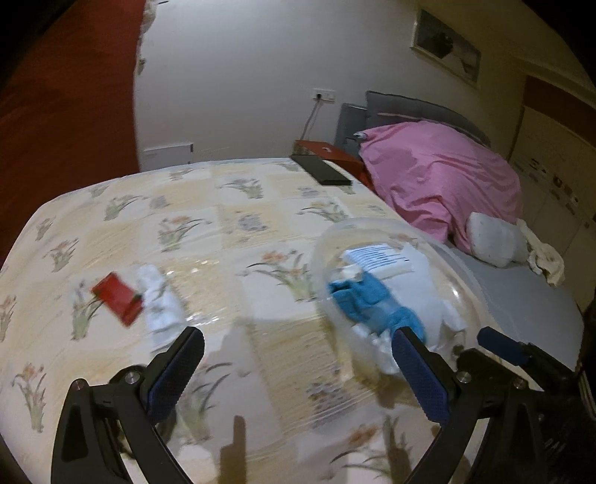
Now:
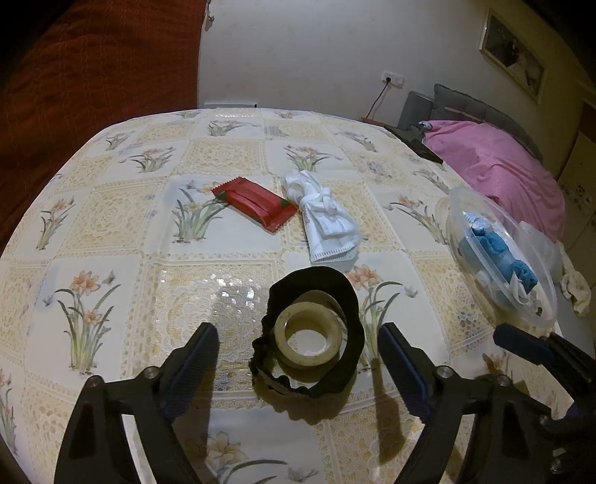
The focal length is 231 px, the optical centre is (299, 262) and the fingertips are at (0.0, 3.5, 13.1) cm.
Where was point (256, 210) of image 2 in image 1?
[117, 307]
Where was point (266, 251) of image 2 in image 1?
[120, 346]
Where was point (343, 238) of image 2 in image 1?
[168, 330]
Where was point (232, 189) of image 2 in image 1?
[104, 287]
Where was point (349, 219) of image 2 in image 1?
[174, 311]
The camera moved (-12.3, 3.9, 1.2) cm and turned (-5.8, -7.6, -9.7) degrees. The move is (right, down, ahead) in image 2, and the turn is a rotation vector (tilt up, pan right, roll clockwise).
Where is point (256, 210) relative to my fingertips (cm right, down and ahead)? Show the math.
Same point in image 1: (117, 307)
Lens distortion: too large to triangulate
Depth ≈ 17.9 cm
Right of the camera = (x - centre x) × depth / focal length = (256 - 299) × 17.9 / 231 = -3.3 cm
Down from the camera = (y - centre y) × depth / focal length = (210 - 262) × 17.9 / 231 = -4.0 cm
Offset = (right, down, depth) - fingertips = (-3.3, -4.0, 17.9) - (0.0, 3.5, 13.1) = (-3.3, -7.5, 4.8) cm
Would closing now pinch that exact spot? no
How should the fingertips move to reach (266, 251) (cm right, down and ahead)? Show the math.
Same point in image 1: (120, 346)
Lens distortion: too large to triangulate
Depth ≈ 16.4 cm
Right of the camera = (x - centre x) × depth / focal length = (266 - 299) × 16.4 / 231 = -2.3 cm
Down from the camera = (y - centre y) × depth / focal length = (251 - 262) × 16.4 / 231 = -0.8 cm
Offset = (right, down, depth) - fingertips = (-2.3, -0.8, 16.4) - (0.0, 3.5, 13.1) = (-2.3, -4.3, 3.3) cm
Would closing now pinch that exact spot? no
